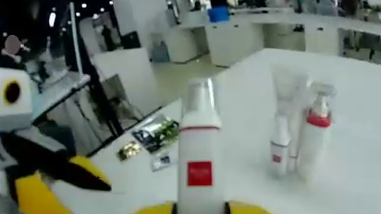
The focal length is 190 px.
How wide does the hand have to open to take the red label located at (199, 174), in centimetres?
1.4cm.

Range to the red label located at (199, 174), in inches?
4.3in.

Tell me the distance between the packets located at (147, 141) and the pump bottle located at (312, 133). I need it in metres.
0.394m.

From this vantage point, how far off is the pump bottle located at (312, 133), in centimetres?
23.9cm.

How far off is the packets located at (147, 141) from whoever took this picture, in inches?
19.4in.

